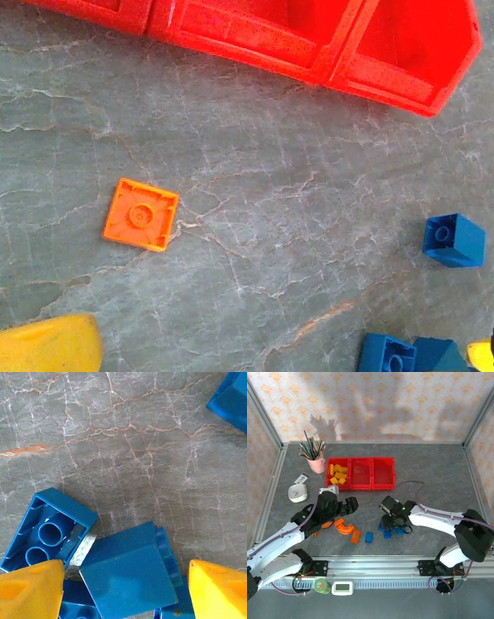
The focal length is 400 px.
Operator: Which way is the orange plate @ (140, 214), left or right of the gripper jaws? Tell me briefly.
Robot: The orange plate @ (140, 214) is positioned to the gripper's left.
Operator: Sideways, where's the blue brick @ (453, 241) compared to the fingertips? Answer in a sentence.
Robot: Measured left/right from the fingertips, the blue brick @ (453, 241) sits 0.128 metres to the right.
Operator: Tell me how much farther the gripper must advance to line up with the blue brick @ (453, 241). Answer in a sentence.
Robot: The blue brick @ (453, 241) lies ahead of the gripper tips, along the gripper axis, by 0.200 metres.
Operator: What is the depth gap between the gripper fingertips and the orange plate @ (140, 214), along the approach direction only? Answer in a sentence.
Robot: The forward distance from the fingertips along the tool axis to the orange plate @ (140, 214) is 0.117 metres.
